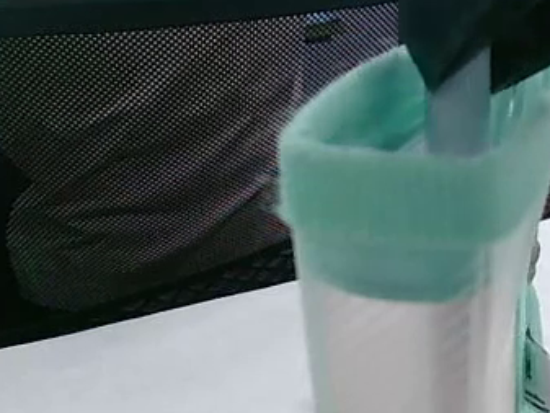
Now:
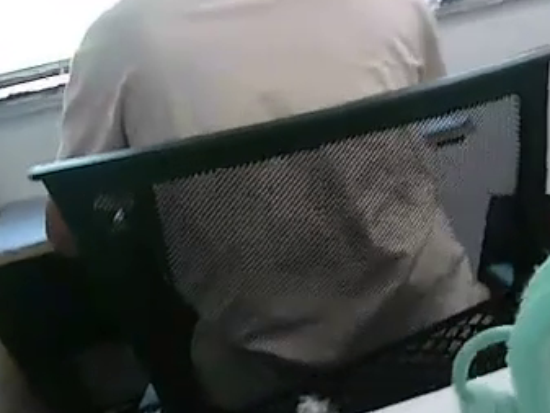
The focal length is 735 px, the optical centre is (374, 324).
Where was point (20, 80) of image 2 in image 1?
out of view
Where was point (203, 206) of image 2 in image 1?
[46, 72]
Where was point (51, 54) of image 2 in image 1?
out of view
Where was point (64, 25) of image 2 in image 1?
out of view
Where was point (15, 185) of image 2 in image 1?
out of view
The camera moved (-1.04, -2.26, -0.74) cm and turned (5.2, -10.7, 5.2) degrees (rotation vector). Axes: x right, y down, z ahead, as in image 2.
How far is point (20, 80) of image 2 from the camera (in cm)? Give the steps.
Match in image 1: out of view, so can't triangulate
Depth by eye ≈ 192.6 cm
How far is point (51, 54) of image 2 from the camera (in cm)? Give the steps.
Match in image 1: out of view, so can't triangulate
Depth by eye ≈ 193.5 cm
